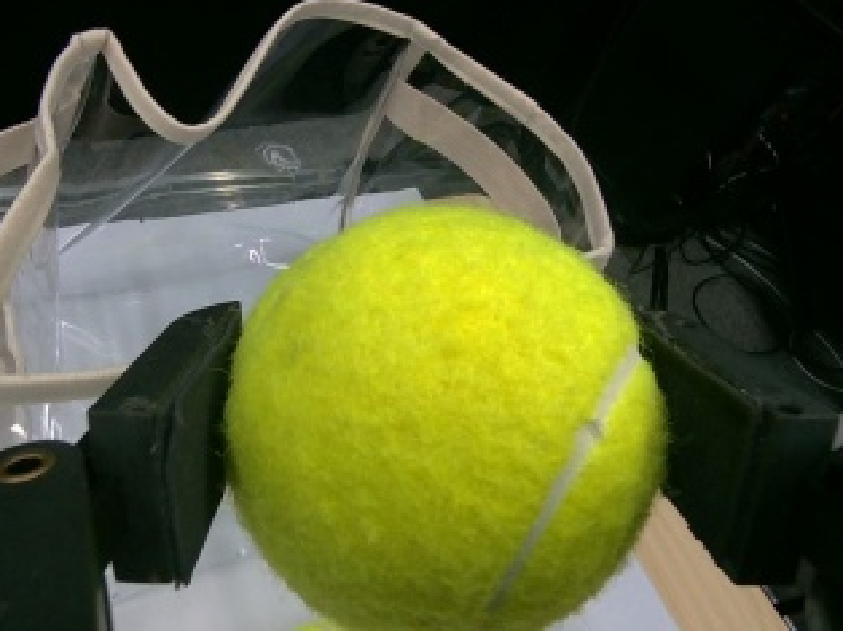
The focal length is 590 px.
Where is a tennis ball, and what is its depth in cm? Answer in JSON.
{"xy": [444, 406], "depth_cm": 6.7}
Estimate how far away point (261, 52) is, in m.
0.269
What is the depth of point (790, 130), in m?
1.561
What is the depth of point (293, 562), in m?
0.076
